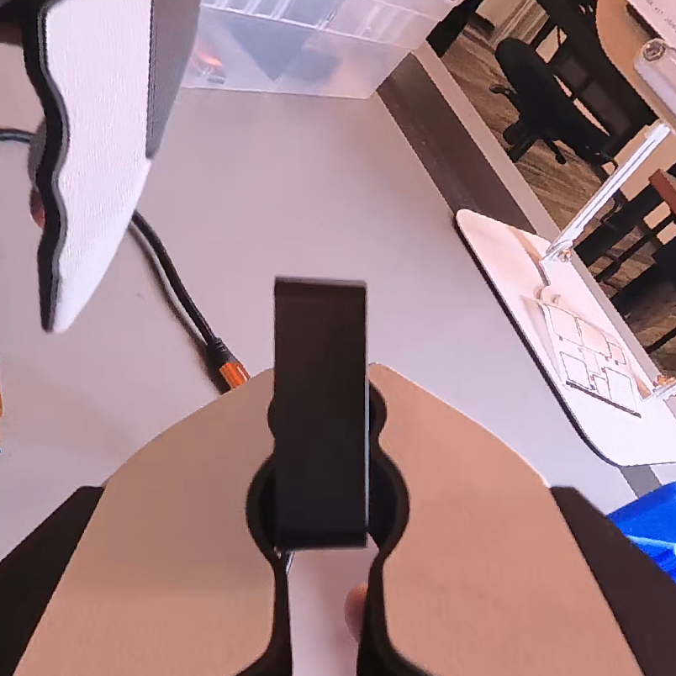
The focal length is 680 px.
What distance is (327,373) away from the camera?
0.08 meters

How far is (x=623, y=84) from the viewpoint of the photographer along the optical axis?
5.899 ft

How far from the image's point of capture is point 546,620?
0.07 meters

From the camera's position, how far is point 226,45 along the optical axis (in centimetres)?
38.1

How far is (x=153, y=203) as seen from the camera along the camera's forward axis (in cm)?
30.7

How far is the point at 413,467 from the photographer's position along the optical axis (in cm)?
9.8

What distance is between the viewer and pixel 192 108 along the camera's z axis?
384 millimetres

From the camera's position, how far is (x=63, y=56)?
177 mm

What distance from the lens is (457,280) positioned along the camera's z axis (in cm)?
45.7
